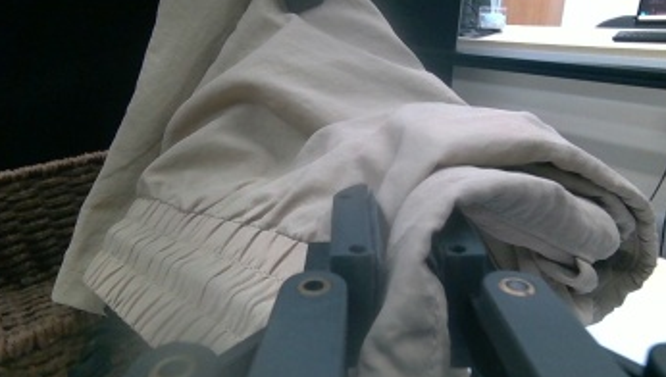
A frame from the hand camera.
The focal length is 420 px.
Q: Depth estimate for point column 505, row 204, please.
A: Close to 0.092 meters.
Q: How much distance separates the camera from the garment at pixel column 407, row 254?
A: The garment at pixel column 407, row 254 sits about 0.083 meters away.
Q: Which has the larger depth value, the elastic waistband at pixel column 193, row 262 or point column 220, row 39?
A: The more distant is point column 220, row 39.
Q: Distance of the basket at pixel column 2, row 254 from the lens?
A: That's 0.411 meters.
